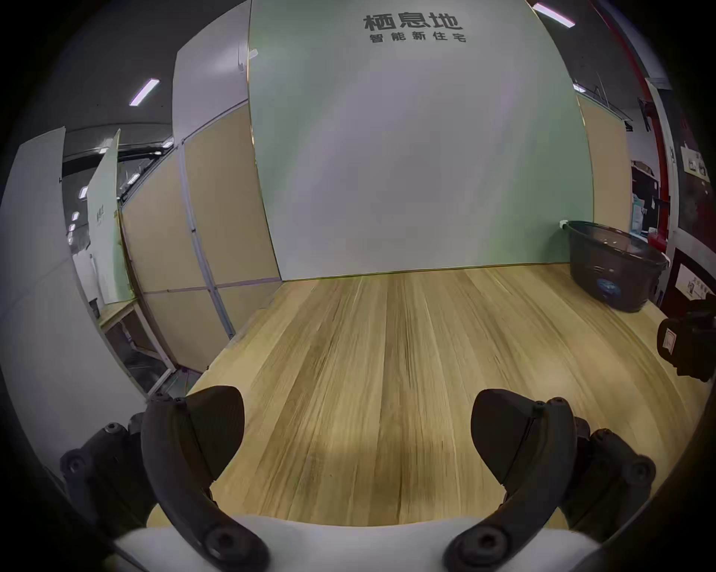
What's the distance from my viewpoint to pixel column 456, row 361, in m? 0.294 meters
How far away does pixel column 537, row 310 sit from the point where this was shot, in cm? 34.7 centimeters
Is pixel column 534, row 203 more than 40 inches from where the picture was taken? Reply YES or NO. NO
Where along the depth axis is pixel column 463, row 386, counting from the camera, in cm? 25.0 centimeters
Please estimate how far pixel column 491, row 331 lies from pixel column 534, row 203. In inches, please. 17.8 inches
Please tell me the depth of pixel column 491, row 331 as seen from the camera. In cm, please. 33.4 centimeters
